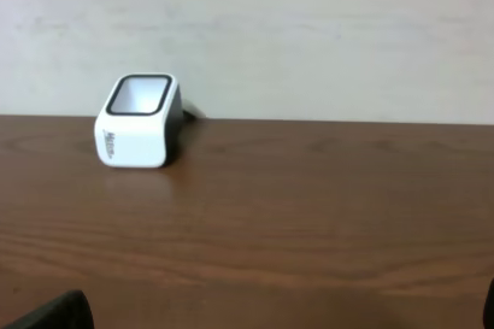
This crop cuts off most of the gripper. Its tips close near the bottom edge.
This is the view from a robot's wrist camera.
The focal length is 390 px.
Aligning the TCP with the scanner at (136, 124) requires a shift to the left.
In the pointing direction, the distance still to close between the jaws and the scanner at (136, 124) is 15 inches.
